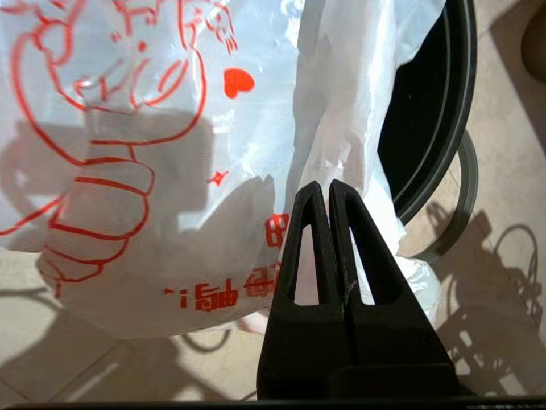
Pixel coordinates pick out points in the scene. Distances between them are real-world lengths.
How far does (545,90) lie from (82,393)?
84.2 centimetres

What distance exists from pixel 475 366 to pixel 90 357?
0.623m

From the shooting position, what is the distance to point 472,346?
2.066ft

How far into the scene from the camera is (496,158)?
601 millimetres

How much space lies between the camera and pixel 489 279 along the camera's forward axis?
62.6 cm

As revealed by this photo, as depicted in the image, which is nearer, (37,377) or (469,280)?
(37,377)

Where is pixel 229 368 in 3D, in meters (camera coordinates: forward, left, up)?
(0.509, 0.060, -0.227)

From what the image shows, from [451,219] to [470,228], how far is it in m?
0.047

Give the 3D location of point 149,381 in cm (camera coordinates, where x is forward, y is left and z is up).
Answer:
(48.0, 15.9, -22.9)

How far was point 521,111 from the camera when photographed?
1.987ft

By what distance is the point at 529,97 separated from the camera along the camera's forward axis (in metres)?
0.607

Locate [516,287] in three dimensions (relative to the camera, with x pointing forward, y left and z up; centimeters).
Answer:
(64.6, -44.5, -15.2)

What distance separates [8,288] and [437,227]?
1.910 feet

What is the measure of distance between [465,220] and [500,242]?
96 millimetres

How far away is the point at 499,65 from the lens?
58.1 centimetres

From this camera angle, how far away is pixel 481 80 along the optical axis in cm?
57.4

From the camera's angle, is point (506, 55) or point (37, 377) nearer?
point (37, 377)

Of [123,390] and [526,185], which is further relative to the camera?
[526,185]

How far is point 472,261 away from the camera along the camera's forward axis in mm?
611

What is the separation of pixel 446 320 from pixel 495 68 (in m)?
0.424

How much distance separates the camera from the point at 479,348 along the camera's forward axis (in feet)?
2.085
